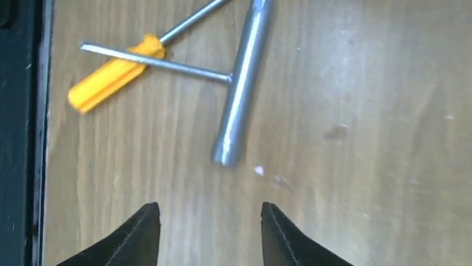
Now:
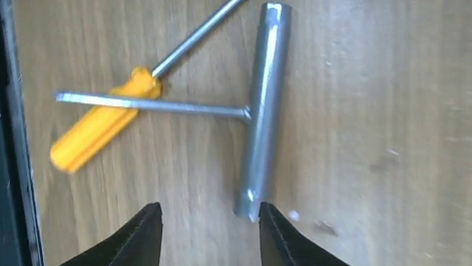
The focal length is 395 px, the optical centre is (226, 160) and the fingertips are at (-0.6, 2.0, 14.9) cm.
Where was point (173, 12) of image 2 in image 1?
out of view
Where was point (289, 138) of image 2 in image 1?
[262, 104]
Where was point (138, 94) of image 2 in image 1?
[147, 53]
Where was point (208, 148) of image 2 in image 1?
[196, 106]
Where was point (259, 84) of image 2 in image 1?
[242, 57]
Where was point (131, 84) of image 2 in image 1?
[142, 45]
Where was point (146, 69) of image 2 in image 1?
[156, 36]
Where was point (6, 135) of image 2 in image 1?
[32, 82]
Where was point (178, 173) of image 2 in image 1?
[170, 125]
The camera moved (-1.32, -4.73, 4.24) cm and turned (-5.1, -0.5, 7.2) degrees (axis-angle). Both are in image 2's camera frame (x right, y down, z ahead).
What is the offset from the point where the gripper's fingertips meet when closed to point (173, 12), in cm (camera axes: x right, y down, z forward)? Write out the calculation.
Match in image 1: out of view, so can't triangulate
Depth ≈ 19.3 cm
Right of the camera = (x - centre x) * depth / focal length = (173 - 226) * 19.3 / 395 = -2.6 cm
Down from the camera = (y - centre y) * depth / focal length = (12 - 160) * 19.3 / 395 = -7.2 cm
From the fingertips = (right, down, depth) - fingertips = (-2.6, -7.2, 19.3) - (-0.6, 2.0, 14.9) = (-2.0, -9.2, 4.4) cm
Between the fingers? no
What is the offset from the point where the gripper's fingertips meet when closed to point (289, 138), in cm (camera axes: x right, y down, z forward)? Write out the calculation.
Match in image 1: (262, 104)
Lens distortion: small
With the camera's turn undone = (262, 104) rotated by (5.1, 0.5, -7.2) degrees = (256, 63)
Parallax in y = 63 - 138 = -75 px
Pixels from centre = 63 - 160 = -97 px
Depth = (focal length * move down - pixels from centre * move ahead) / parallax = (395 * (-4.73) - (-97) * 4.24) / (-75) = (-1868.35 - (-411.28)) / (-75) = -1457.07 / (-75) = 19.4 cm
Right of the camera = (x - centre x) * depth / focal length = (289 - 226) * 19.4 / 395 = 3.1 cm
Down from the camera = (y - centre y) * depth / focal length = (138 - 160) * 19.4 / 395 = -1.1 cm
From the fingertips = (right, down, depth) - fingertips = (3.1, -1.1, 19.4) - (-0.6, 2.0, 14.9) = (3.7, -3.1, 4.5) cm
Between the fingers? no
